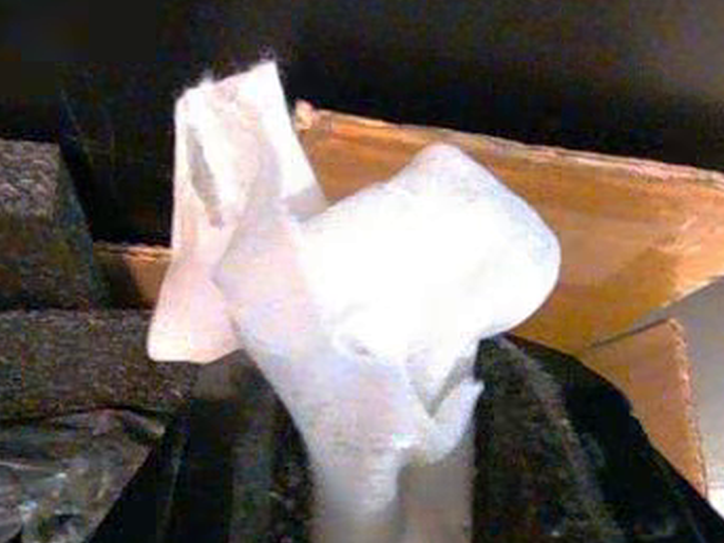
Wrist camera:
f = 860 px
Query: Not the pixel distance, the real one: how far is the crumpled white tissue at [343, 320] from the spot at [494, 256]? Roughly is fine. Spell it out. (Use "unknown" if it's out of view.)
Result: Two centimetres.
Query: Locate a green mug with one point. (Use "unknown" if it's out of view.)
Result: unknown
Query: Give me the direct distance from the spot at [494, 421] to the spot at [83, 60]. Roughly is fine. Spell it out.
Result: Twelve centimetres.
